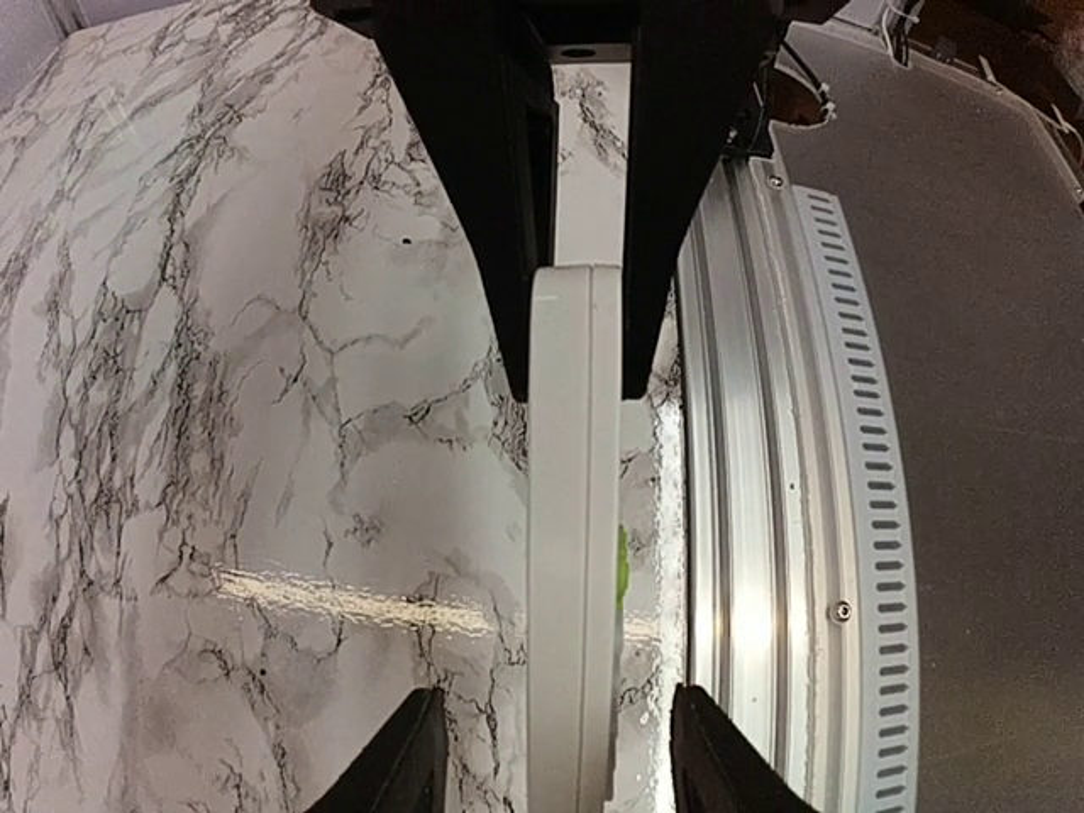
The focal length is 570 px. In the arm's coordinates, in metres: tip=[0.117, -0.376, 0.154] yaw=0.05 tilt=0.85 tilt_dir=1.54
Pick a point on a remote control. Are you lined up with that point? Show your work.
Remote control: pixel (571, 541)
Going straight down, the gripper lands at: (558, 715)
Gap right in the picture ≈ 0.000 m
Gap up in the picture ≈ 0.029 m
Picture right, in the arm's axes = (cos(yaw), sin(yaw)) = (cos(0.05), sin(0.05)) = (0.999, 0.050)
Picture up, in the arm's axes = (-sin(yaw), cos(yaw)) = (-0.050, 0.999)
Move = gap right × picture right + gap up × picture up = 0.000 × (0.999, 0.050) + 0.029 × (-0.050, 0.999) = (-0.001, 0.029) m
Goal = tip + move = (0.117, -0.376) + (-0.001, 0.029) = (0.116, -0.347) m
Length of the move = √((-0.001)² + 0.029²) = 0.029 m
Lined up (within 0.02 m)? 0.029 ≥ 0.02, so no
